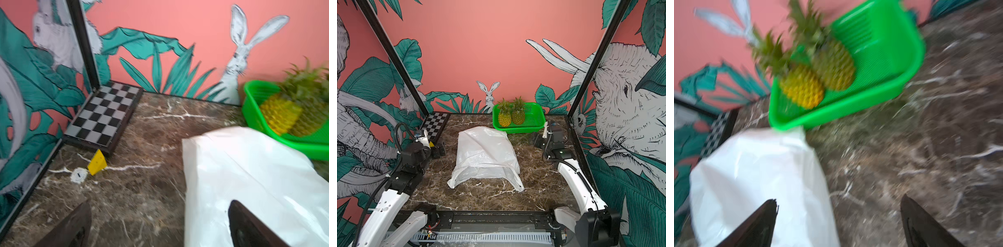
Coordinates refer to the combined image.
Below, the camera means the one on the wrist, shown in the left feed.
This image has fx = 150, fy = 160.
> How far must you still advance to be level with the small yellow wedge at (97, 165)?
About 21 centimeters along the axis.
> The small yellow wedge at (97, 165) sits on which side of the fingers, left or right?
Left, judging by the image.
